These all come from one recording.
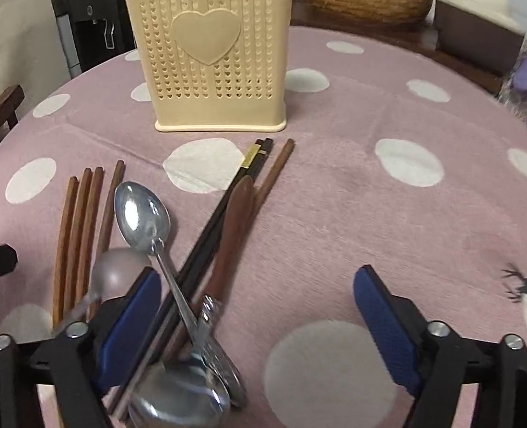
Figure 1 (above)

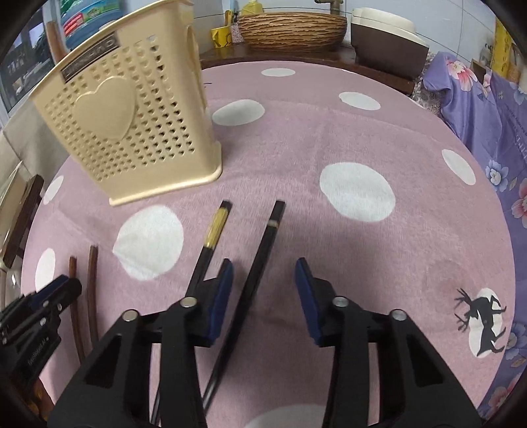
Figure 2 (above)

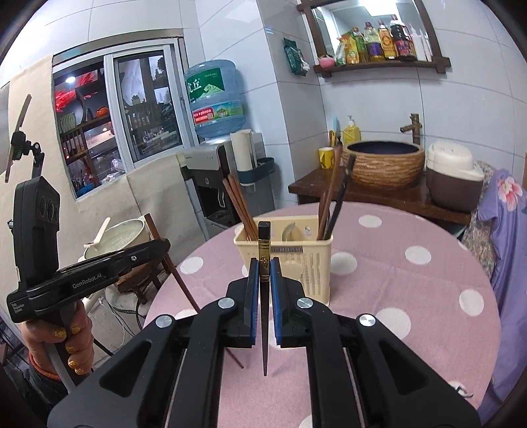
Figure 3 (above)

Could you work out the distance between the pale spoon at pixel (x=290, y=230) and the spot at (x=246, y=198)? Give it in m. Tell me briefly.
Looks like 0.668 m.

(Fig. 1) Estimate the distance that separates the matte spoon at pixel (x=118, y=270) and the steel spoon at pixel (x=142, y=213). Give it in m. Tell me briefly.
The distance is about 0.041 m.

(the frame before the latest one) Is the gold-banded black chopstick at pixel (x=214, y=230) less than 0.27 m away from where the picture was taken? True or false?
True.

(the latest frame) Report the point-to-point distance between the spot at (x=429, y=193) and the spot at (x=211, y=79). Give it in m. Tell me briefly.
The distance is about 0.981 m.

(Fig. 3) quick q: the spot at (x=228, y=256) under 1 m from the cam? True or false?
True.

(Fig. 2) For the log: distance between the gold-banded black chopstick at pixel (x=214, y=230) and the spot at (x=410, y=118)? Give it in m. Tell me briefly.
About 0.327 m.

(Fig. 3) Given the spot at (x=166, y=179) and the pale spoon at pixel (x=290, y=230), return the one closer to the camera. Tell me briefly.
The pale spoon at pixel (x=290, y=230) is nearer the lens.

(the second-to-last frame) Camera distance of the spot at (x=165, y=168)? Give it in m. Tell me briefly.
0.157 m from the camera.

